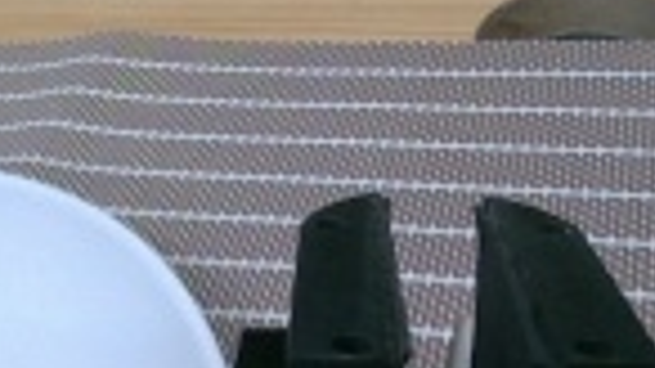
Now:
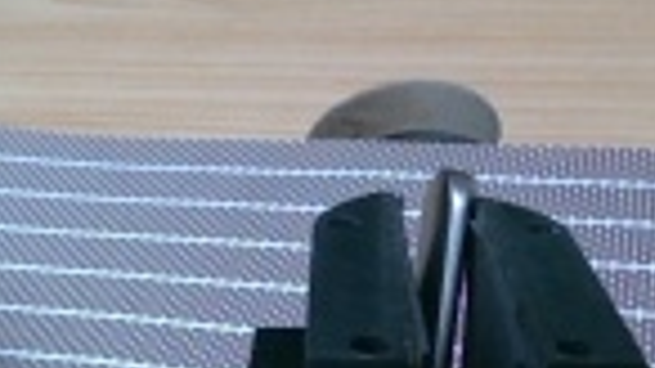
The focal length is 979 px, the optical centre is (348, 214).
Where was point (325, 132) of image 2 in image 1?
[489, 34]
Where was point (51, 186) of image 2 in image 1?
[201, 92]
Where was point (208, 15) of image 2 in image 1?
out of view
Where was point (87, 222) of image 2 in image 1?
[251, 127]
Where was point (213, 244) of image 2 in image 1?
[397, 147]
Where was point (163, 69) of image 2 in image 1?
out of view
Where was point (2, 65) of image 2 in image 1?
out of view
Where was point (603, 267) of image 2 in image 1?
out of view
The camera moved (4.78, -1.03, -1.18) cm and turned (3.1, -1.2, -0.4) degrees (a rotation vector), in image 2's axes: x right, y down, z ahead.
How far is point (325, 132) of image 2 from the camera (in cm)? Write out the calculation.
Same point in image 1: (489, 34)
Lens distortion: small
Corrected for the turn = (489, 34) rotated by (-3.1, 1.2, 0.4) degrees = (510, 89)
Shift in x = 510 - 325 = 185 px
Pixels from centre = 510 - 348 = 162 px
Depth = (focal length * move right - pixels from centre * move ahead) / shift = (979 * 4.78 - 162 * (-1.18)) / 185 = (4679.62 - (-191.16)) / 185 = 4870.78 / 185 = 26.3 cm
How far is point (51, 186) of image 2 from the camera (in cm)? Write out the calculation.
Same point in image 1: (201, 92)
Lens distortion: small
Corrected for the turn = (201, 92) rotated by (-3.1, 1.2, 0.4) degrees = (223, 145)
Shift in x = 223 - 51 = 172 px
Pixels from centre = 223 - 348 = -125 px
Depth = (focal length * move right - pixels from centre * move ahead) / shift = (979 * 4.78 - (-125) * (-1.18)) / 172 = (4679.62 - 147.5) / 172 = 4532.12 / 172 = 26.3 cm
